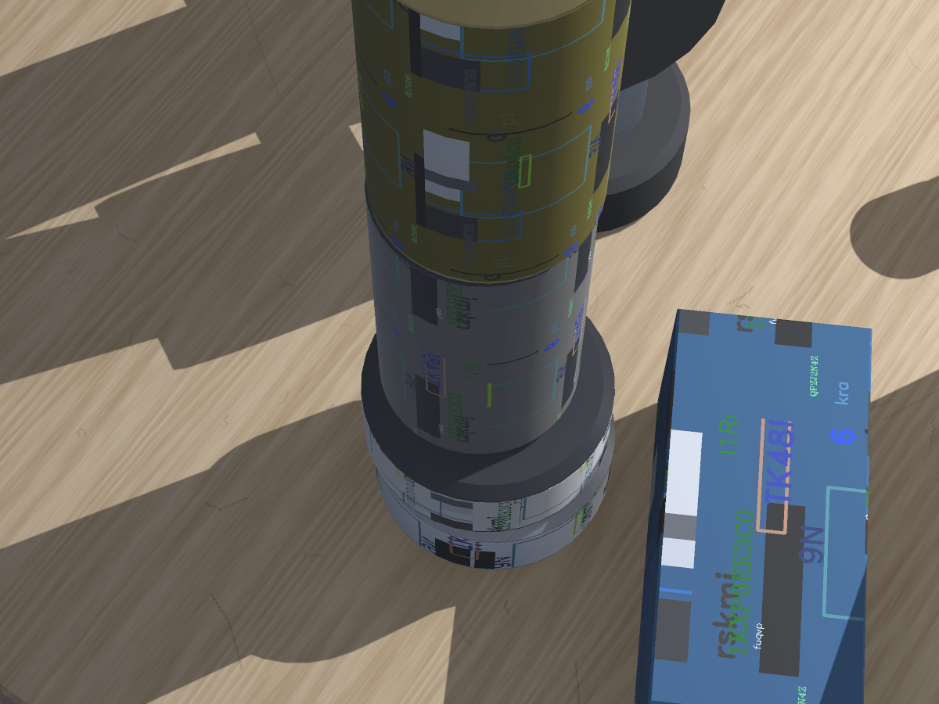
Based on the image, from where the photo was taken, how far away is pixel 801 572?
610mm

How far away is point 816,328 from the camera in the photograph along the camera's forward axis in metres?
0.649

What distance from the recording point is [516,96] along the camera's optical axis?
440mm

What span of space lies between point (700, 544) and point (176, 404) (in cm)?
21.3

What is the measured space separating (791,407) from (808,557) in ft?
0.172

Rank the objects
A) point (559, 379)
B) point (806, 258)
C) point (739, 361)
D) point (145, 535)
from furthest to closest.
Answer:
point (806, 258) > point (145, 535) > point (739, 361) > point (559, 379)

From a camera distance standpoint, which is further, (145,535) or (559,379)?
(145,535)

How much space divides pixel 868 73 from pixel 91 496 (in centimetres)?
35.1

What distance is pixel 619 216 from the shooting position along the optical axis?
2.429ft

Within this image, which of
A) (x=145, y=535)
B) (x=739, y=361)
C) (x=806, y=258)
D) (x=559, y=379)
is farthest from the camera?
(x=806, y=258)

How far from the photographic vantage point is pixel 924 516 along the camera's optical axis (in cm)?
69.9

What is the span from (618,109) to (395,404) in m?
0.154

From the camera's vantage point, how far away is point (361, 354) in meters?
0.727

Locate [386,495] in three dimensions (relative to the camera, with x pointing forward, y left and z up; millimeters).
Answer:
(682, 29, -50)

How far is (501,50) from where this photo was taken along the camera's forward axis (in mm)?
423

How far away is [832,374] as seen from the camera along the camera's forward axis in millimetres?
641

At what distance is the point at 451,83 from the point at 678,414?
0.226 meters

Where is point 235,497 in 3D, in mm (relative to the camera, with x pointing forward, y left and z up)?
(701, 84, -53)

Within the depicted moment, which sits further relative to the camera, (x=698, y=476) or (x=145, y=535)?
(x=145, y=535)

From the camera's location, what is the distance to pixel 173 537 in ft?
2.276

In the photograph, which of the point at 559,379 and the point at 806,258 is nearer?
the point at 559,379

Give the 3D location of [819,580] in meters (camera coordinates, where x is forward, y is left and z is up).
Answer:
(0.609, -0.110, -0.072)

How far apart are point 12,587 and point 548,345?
0.232 meters
